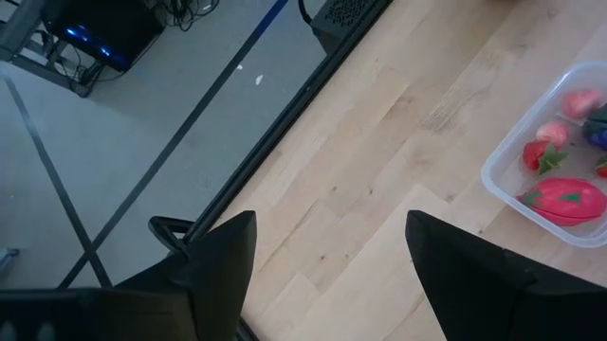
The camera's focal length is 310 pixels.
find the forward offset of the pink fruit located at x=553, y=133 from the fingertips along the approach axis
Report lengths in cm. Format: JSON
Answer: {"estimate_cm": 22.6}
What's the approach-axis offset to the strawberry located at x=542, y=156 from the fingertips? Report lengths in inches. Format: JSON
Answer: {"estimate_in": 8.2}
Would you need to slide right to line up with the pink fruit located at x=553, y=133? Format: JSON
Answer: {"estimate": true}
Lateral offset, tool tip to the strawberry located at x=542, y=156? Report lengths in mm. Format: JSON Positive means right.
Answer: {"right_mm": 237}
